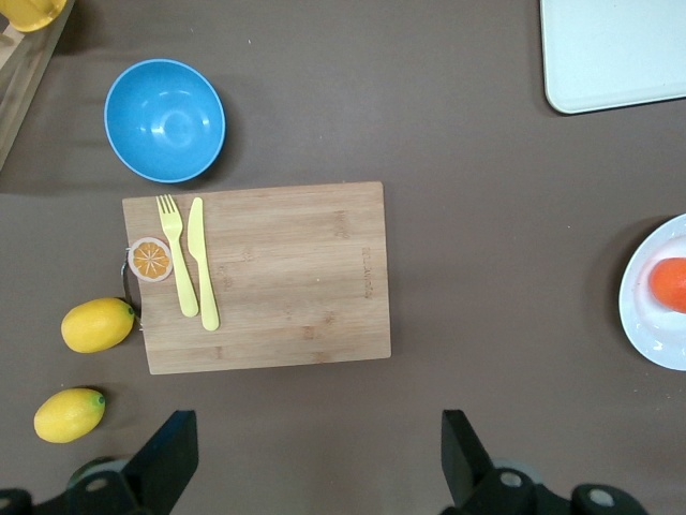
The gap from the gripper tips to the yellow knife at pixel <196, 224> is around 42 centimetres.
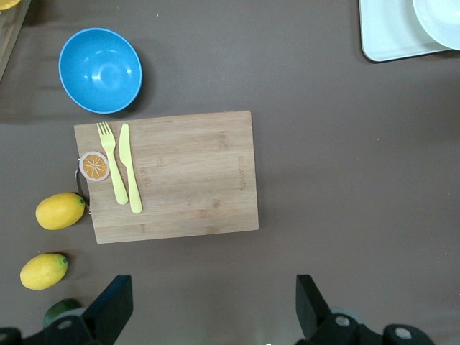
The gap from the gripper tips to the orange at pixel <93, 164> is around 44 centimetres.
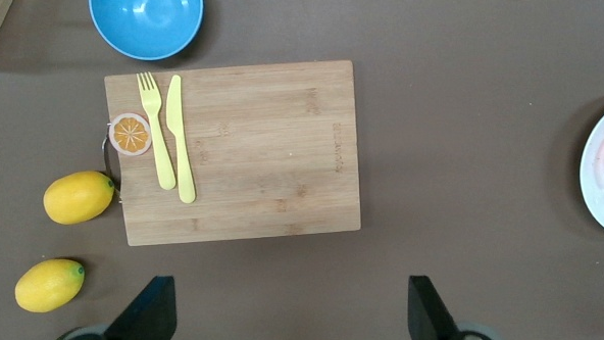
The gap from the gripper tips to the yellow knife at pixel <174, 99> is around 41 centimetres.
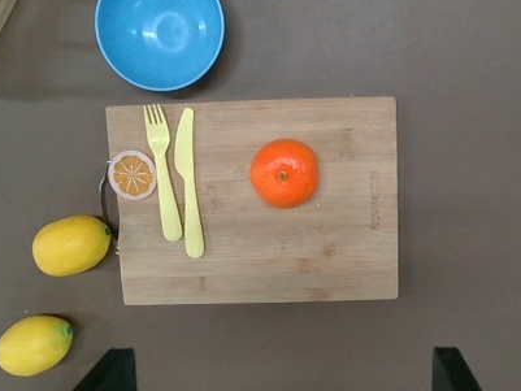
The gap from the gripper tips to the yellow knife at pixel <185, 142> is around 44 centimetres.
